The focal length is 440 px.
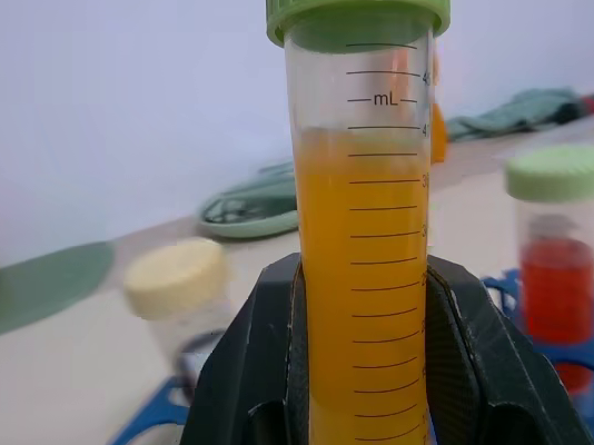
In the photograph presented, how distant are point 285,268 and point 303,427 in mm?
31

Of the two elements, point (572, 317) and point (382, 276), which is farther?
point (572, 317)

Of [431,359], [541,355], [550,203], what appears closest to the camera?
[541,355]

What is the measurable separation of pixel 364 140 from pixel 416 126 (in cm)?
1.0

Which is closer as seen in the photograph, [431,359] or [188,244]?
[431,359]

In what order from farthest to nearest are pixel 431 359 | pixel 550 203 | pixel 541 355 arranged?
pixel 550 203
pixel 431 359
pixel 541 355

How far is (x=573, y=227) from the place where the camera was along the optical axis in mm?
158

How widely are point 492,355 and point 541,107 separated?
27.75 inches

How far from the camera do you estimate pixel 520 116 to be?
64.3 cm

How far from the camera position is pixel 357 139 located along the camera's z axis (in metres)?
0.073

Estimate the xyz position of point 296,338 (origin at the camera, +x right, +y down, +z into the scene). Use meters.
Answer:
(0.000, 0.019, 0.071)

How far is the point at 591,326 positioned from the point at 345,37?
0.166 m

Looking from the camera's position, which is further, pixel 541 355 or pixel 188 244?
pixel 188 244

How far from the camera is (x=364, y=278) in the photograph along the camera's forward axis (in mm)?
77

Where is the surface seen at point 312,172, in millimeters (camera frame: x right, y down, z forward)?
(3, -9, 79)

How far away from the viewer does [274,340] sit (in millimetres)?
65

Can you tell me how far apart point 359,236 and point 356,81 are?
0.084 ft

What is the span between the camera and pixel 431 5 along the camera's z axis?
6.9cm

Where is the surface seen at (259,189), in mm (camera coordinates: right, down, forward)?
(-42, -38, 520)

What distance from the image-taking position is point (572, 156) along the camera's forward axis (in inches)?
6.19

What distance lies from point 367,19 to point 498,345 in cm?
5.3

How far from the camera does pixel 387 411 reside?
3.25 inches

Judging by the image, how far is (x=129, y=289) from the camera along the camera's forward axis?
14.8 centimetres
